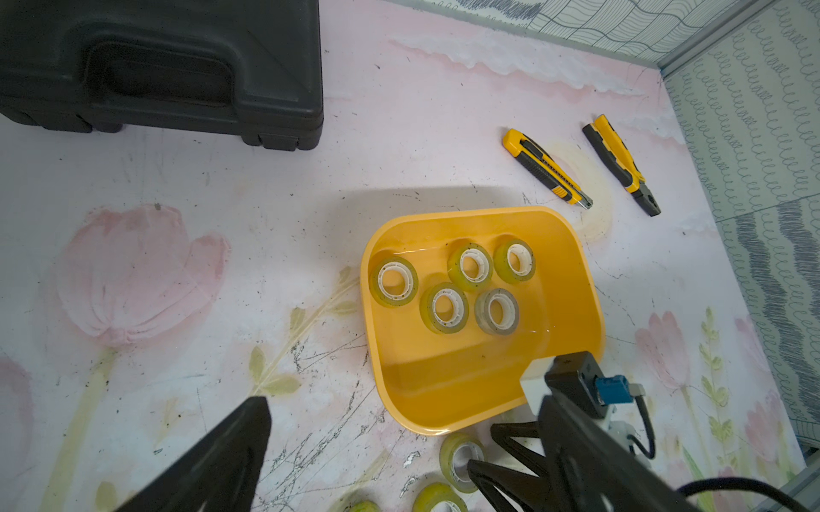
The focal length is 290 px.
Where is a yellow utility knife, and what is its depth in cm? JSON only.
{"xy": [531, 155], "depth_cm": 38.4}
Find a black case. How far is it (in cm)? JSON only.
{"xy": [215, 66], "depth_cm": 23.5}
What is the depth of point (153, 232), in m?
0.239
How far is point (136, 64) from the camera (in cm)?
22.5
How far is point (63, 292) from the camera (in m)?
0.211
